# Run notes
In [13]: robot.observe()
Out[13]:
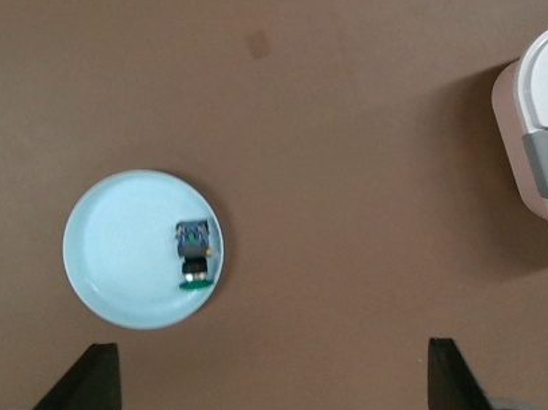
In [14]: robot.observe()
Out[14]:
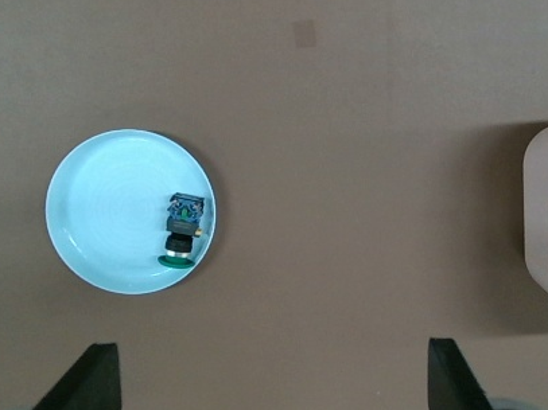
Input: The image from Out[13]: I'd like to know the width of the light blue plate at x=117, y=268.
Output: About 18.7 centimetres
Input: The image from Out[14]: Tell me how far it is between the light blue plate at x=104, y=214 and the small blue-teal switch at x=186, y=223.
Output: About 10.2 centimetres
